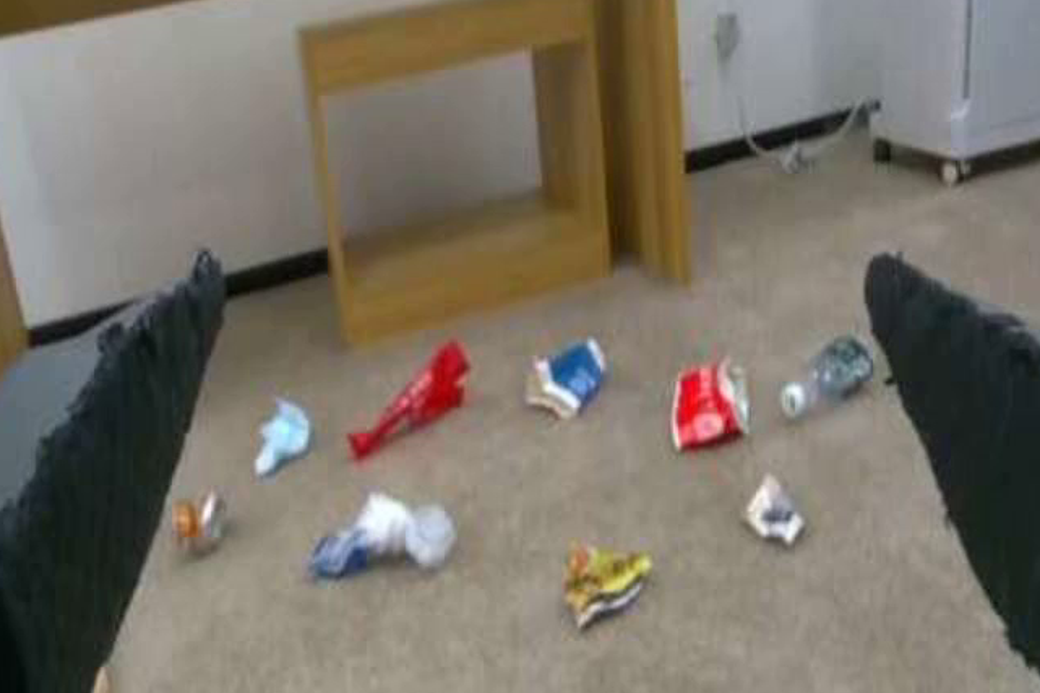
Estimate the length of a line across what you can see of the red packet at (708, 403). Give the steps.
True size: about 10.2 cm
Edge pixels: (672, 412), (745, 394)
Size in the image = sqrt((745 - 672)^2 + (412 - 394)^2) = 75 px
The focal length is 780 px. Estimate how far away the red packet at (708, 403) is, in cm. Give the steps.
Depth = focal length * true size / size in the image = 780 * 10.2 / 75 = 106.1 cm
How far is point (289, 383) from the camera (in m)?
1.489
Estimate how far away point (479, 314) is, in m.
1.624
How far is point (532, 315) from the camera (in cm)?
156.6
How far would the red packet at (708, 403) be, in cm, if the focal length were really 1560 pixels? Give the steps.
Depth = focal length * true size / size in the image = 1560 * 10.2 / 75 = 212.2 cm
